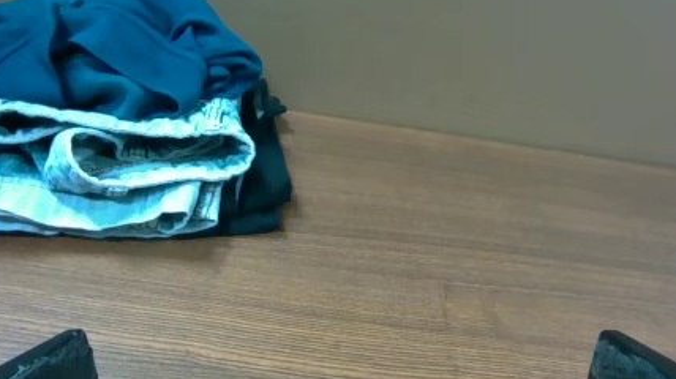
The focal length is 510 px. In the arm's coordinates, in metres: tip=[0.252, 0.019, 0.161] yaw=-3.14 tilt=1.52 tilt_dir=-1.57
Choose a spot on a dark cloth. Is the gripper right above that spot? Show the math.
Dark cloth: at (256, 196)
Spot straight below the gripper: below the picture
Error right in the picture ≈ -0.051 m
Error up in the picture ≈ 0.286 m
Picture right, in the arm's axes = (cos(yaw), sin(yaw)) = (cos(-3.14), sin(-3.14)) = (-1.000, -0.002)
Picture up, in the arm's axes = (-sin(yaw), cos(yaw)) = (0.002, -1.000)
Move = error right × picture right + error up × picture up = -0.051 × (-1.000, -0.002) + 0.286 × (0.002, -1.000) = (0.052, -0.286) m
New position = tip + move = (0.252, 0.019) + (0.052, -0.286) = (0.304, -0.267) m
Length of the move = √(0.052² + (-0.286)²) = 0.291 m
Lined up (within 0.02 m)? 0.291 ≥ 0.02, so no
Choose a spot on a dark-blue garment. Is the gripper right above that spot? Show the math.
Dark-blue garment: at (116, 46)
Spot straight below the gripper: below the picture
Error right in the picture ≈ -0.177 m
Error up in the picture ≈ 0.334 m
Picture right, in the arm's axes = (cos(yaw), sin(yaw)) = (cos(-3.14), sin(-3.14)) = (-1.000, -0.002)
Picture up, in the arm's axes = (-sin(yaw), cos(yaw)) = (0.002, -1.000)
Move = error right × picture right + error up × picture up = -0.177 × (-1.000, -0.002) + 0.334 × (0.002, -1.000) = (0.178, -0.334) m
New position = tip + move = (0.252, 0.019) + (0.178, -0.334) = (0.430, -0.315) m
Length of the move = √(0.178² + (-0.334)²) = 0.378 m
Lined up (within 0.02 m)? 0.378 ≥ 0.02, so no
